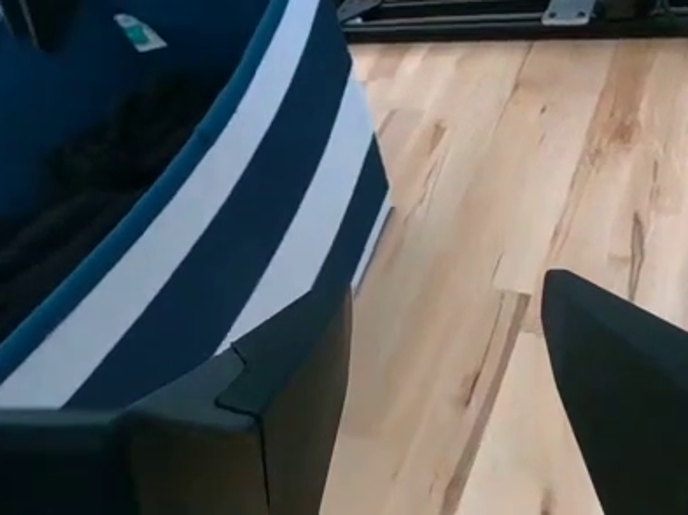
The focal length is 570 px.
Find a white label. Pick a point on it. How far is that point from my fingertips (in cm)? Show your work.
Where the fingertips would meet: pixel (453, 305), depth ≈ 11.0 cm
White label: pixel (140, 34), depth ≈ 49.7 cm
Ahead = object depth - fingertip depth = 49.7 - 11.0 = 38.7 cm
Right of the fingertips ≈ -23.9 cm
Down from the fingertips ≈ -17.0 cm
Distance = √(ahead² + right² + down²) = √(38.7² + (-23.9)² + (-17.0)²) = 48.6 cm
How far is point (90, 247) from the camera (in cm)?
36.6
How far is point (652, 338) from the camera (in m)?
0.075
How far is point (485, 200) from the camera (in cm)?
51.6
